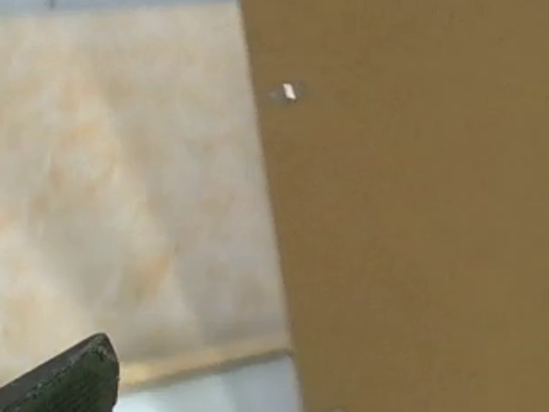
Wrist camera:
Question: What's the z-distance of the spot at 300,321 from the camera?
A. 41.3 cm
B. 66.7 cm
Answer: A

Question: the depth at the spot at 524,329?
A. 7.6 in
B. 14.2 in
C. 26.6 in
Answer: B

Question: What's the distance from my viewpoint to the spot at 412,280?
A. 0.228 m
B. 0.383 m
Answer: B

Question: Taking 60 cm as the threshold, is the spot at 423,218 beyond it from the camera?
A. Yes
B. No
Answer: B

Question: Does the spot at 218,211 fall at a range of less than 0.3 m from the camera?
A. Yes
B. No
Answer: B

